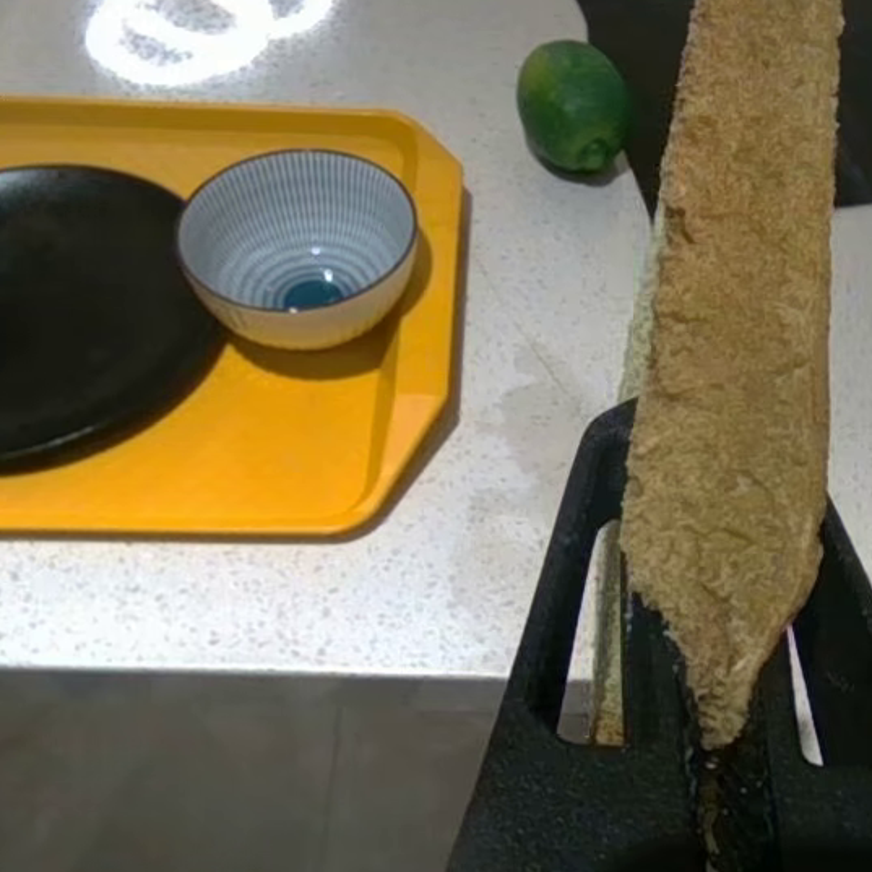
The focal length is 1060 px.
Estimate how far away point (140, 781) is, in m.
1.250
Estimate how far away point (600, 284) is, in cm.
58.9
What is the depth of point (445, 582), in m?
0.480
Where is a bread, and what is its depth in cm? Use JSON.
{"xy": [729, 429], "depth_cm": 8.8}
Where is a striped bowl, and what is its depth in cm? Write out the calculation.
Location: (296, 226)
Edges: (179, 250), (413, 250)
Apparent size = 413 − 179 = 234 px
Physical size ≈ 11.2 cm
Depth = focal length × physical size / apparent size = 1060 × 11.2 / 234 = 50.7 cm
